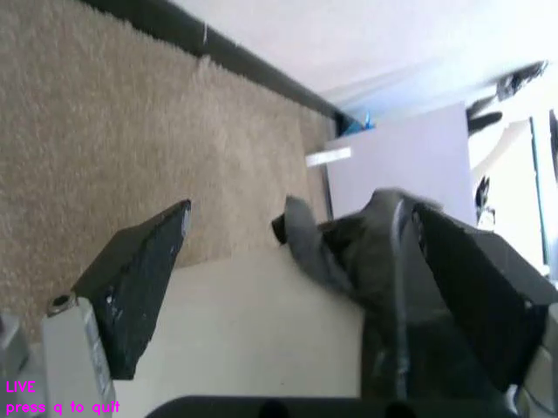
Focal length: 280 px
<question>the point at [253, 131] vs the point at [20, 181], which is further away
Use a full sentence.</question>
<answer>Of the point at [253, 131] and the point at [20, 181], the one with the larger depth is the point at [253, 131].</answer>
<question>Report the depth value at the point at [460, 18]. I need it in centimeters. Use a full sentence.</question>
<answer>In camera coordinates, the point at [460, 18] has a depth of 54.6 cm.</answer>
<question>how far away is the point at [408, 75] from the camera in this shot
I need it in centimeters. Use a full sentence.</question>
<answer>Relative to the camera, the point at [408, 75] sits at a depth of 84.7 cm.</answer>
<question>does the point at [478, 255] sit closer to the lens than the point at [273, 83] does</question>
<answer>Yes</answer>
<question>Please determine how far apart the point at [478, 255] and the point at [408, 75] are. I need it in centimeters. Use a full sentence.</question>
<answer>The distance of the point at [478, 255] from the point at [408, 75] is about 89.6 cm.</answer>
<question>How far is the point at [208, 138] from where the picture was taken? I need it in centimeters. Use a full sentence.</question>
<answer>The range from the camera to the point at [208, 138] is 45.6 cm.</answer>
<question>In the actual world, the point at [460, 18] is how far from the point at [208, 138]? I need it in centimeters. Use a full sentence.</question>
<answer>The estimated distance from the point at [208, 138] to the point at [460, 18] is 52.3 cm.</answer>
